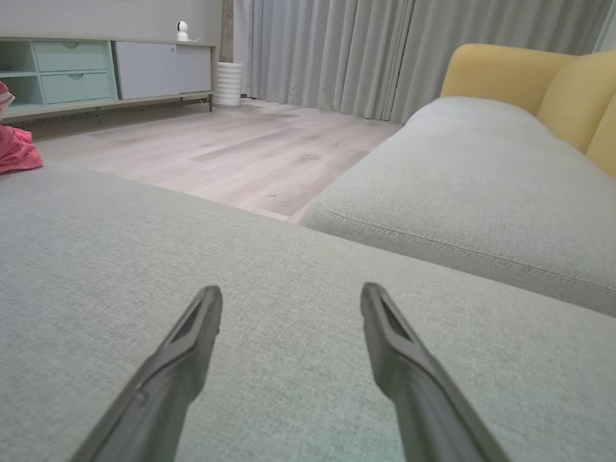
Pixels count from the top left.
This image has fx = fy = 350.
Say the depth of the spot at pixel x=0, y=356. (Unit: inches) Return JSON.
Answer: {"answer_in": 5.8}
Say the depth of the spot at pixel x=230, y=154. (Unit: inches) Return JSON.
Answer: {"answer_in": 74.3}
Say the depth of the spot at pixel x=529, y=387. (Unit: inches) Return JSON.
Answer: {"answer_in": 6.8}
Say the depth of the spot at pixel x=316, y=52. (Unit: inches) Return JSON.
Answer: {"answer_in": 141.6}
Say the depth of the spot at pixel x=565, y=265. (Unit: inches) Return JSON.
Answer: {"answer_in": 15.9}
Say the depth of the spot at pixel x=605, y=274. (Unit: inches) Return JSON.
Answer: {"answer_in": 15.5}
